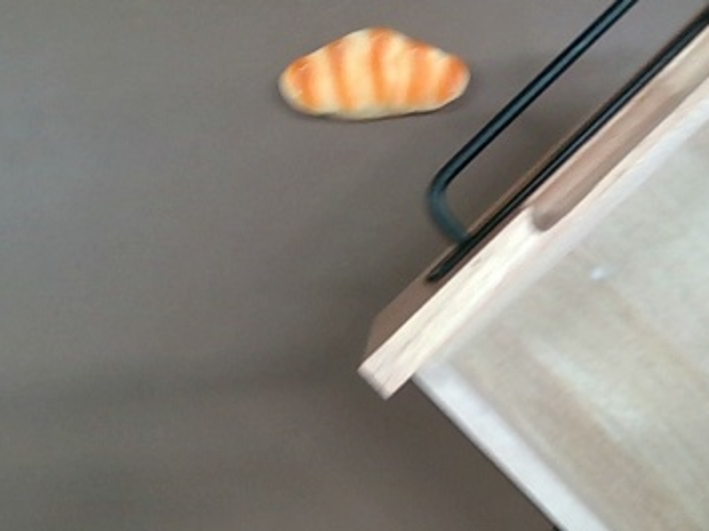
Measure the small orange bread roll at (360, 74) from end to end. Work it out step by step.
Actual size ≈ 13.3 cm
Opposite edges: (283, 74), (467, 74)
Size in the image = 467 − 283 = 184 px
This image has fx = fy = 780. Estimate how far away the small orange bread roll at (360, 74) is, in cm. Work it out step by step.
Depth = focal length × actual size / size in the image = 780 × 13.3 / 184 = 56.4 cm
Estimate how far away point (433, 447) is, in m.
0.603
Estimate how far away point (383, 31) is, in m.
0.560
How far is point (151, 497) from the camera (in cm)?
60.2
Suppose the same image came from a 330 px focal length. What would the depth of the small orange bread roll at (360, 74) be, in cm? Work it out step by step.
Depth = focal length × actual size / size in the image = 330 × 13.3 / 184 = 23.9 cm
